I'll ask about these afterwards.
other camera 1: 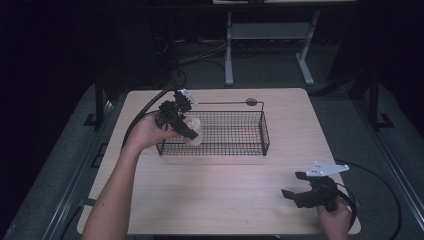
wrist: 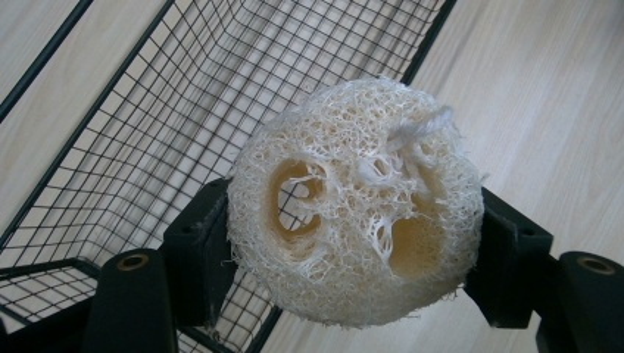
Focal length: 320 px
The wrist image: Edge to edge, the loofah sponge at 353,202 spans 62 millimetres.
